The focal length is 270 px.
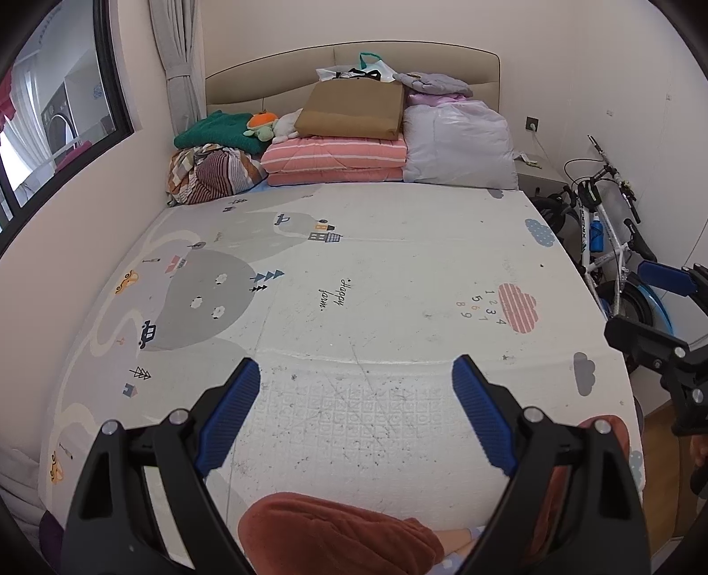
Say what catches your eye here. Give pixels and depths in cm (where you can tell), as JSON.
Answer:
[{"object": "grey duvet", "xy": [456, 141], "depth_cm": 88.3}, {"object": "brown paper bag", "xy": [354, 108], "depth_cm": 92.0}, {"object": "white plastic bag", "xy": [367, 67], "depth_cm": 100.2}, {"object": "pale play mat", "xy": [398, 248], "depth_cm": 76.5}, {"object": "bicycle", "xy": [608, 248]}]

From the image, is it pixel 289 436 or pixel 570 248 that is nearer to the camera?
pixel 289 436

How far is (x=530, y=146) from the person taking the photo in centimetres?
131.9

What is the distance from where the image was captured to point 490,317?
582mm

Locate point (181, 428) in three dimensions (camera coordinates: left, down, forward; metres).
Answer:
(0.057, 0.046, 0.068)

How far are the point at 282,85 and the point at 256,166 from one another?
1.865 feet

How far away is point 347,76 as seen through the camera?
3.306ft

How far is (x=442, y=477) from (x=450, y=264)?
53.2 centimetres

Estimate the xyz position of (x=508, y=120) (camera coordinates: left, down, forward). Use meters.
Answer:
(-0.938, -1.016, 1.238)

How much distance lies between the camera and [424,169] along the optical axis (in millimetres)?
978

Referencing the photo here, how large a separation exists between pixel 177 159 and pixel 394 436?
1.48 metres

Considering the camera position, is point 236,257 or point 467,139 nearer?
point 236,257

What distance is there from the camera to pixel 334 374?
51.9 centimetres

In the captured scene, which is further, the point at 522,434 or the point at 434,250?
the point at 434,250

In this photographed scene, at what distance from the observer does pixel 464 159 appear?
91.8cm

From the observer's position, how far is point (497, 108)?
1.13 metres

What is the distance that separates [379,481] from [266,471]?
0.20m

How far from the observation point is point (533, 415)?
7.0 centimetres
